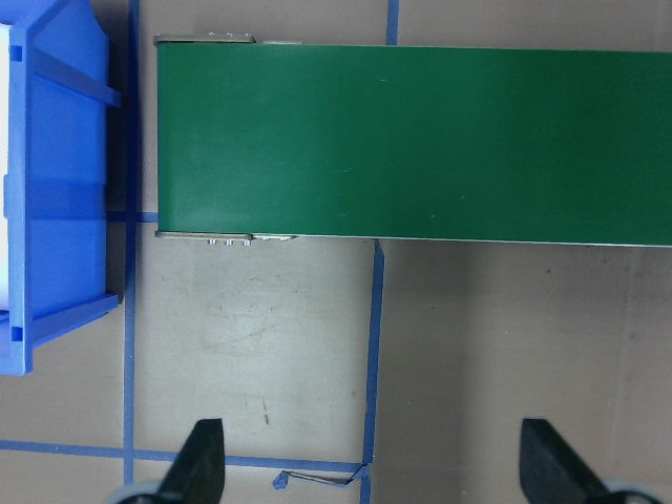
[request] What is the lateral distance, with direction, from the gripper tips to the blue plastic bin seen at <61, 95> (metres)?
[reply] Left by 0.227 metres.
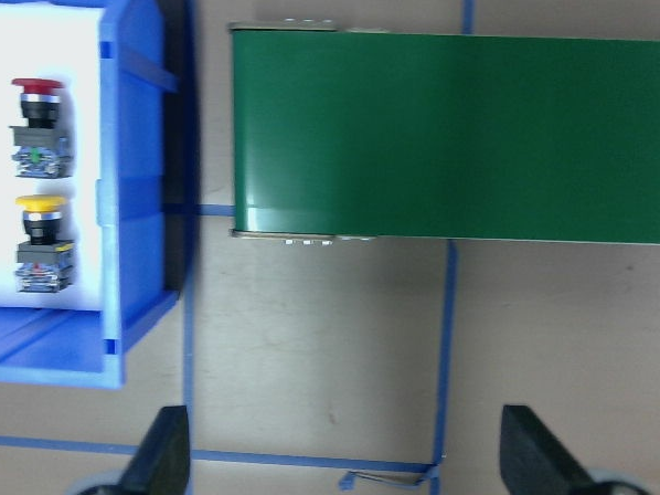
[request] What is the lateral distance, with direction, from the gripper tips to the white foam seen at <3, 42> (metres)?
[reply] Left by 0.266 metres.
